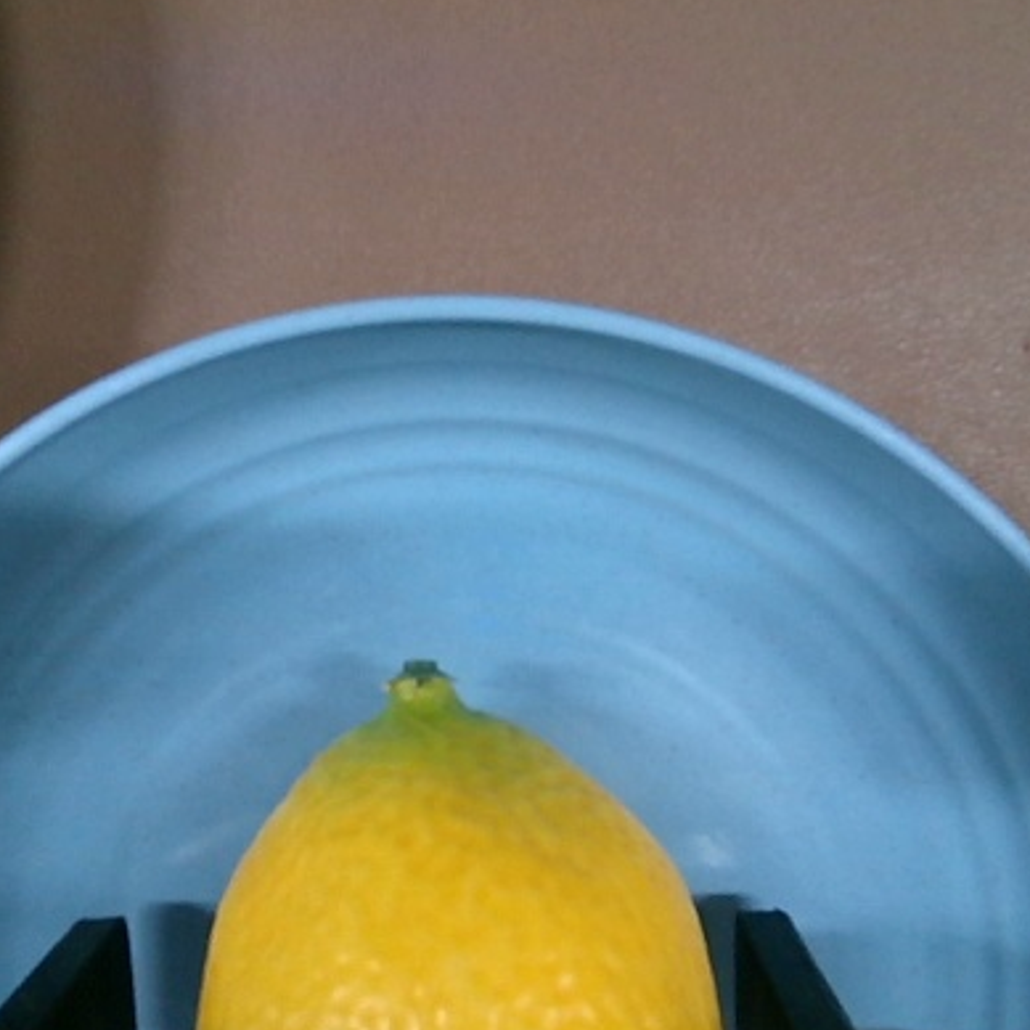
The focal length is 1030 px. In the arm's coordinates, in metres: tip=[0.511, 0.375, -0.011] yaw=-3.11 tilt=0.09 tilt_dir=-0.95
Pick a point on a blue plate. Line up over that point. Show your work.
Blue plate: at (843, 602)
Going straight down, the gripper lands at: (436, 927)
Gap right in the image: about 0.058 m
Gap up in the image: about 0.054 m
Image right, in the arm's axes = (cos(yaw), sin(yaw)) = (cos(-3.11), sin(-3.11)) = (-1.000, -0.032)
Image up, in the arm's axes = (-sin(yaw), cos(yaw)) = (0.032, -1.000)
Move = gap right * image right + gap up * image up = 0.058 * (-1.000, -0.032) + 0.054 * (0.032, -1.000) = (-0.056, -0.056) m
Target = tip + move = (0.511, 0.375) + (-0.056, -0.056) = (0.455, 0.319) m
Length of the move = sqrt((-0.056)^2 + (-0.056)^2) = 0.079 m
Lined up to begin with (within 0.02 m)? 0.079 >= 0.02, so no
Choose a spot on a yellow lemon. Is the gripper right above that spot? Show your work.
Yellow lemon: at (459, 951)
Going straight down, the gripper lands at: (436, 927)
Gap right in the image: about 0.010 m
Gap up in the image: about 0.026 m (measured in the arm's xy plane; from this camera angle, the point appears below the landing spot)
Image right, in the arm's axes = (cos(yaw), sin(yaw)) = (cos(-3.11), sin(-3.11)) = (-1.000, -0.032)
Image up, in the arm's axes = (-sin(yaw), cos(yaw)) = (0.032, -1.000)
Move = gap right * image right + gap up * image up = 0.010 * (-1.000, -0.032) + 0.026 * (0.032, -1.000) = (-0.009, -0.026) m
Target = tip + move = (0.511, 0.375) + (-0.009, -0.026) = (0.502, 0.349) m
Length of the move = sqrt((-0.009)^2 + (-0.026)^2) = 0.028 m
Lined up (within 0.02 m)? 0.028 >= 0.02, so no
